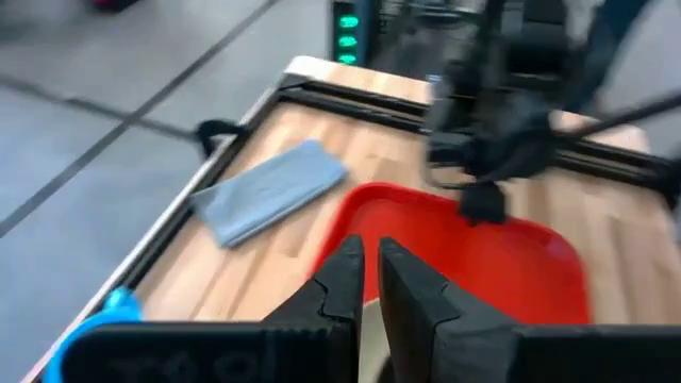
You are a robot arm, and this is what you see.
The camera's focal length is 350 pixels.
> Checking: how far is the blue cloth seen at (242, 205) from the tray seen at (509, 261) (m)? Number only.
0.417
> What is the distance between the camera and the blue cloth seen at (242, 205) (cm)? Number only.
55.0
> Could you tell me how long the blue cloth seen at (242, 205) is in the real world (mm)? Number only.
237
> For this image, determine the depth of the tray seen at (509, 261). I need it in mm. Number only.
508
